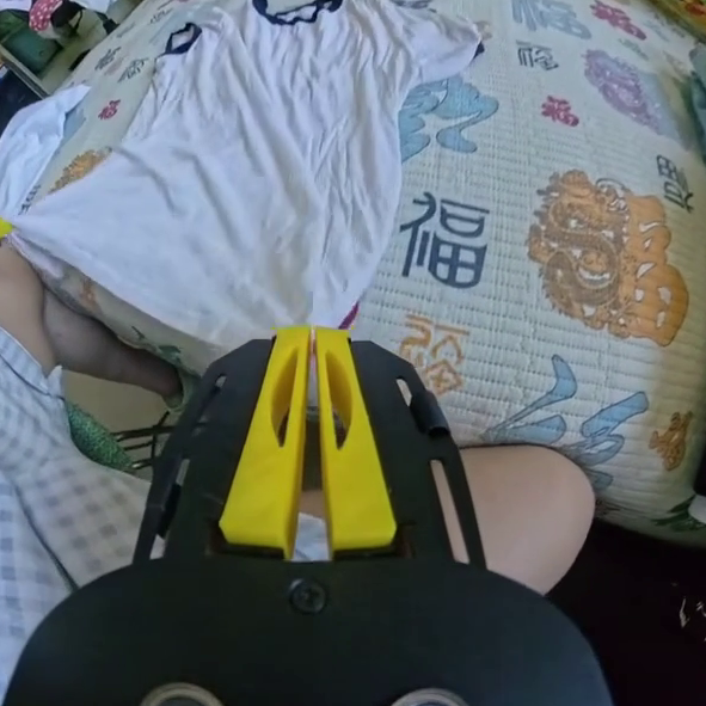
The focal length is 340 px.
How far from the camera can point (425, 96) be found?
0.296 m

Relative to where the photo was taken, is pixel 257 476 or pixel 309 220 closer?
pixel 257 476

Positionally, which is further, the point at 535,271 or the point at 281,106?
the point at 281,106

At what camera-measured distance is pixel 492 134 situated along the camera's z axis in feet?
0.922

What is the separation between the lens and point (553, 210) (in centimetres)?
26.2

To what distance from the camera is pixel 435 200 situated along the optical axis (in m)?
0.276

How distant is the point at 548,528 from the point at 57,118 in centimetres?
90.4

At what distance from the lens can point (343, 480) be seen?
70 mm

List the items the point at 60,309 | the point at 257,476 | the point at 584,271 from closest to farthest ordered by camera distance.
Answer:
the point at 257,476 → the point at 584,271 → the point at 60,309

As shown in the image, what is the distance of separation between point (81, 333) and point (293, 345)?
0.535 metres

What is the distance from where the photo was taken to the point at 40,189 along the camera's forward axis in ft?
1.177

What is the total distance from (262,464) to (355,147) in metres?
0.319

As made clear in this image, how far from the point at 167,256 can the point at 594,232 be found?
416 mm

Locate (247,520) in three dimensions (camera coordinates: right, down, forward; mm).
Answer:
(-20, 34, 60)

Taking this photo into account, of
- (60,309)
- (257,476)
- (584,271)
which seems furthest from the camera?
(60,309)

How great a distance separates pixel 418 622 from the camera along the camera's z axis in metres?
0.044

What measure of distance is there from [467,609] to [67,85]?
102.3cm

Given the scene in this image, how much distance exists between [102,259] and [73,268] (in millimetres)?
67

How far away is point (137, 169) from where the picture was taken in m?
0.329

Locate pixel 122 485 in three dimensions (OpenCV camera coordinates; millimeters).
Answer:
(-172, 104, 206)

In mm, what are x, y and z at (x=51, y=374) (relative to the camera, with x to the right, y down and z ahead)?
(-329, 29, 275)

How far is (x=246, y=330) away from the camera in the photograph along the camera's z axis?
11.30 inches

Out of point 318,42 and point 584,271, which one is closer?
point 584,271
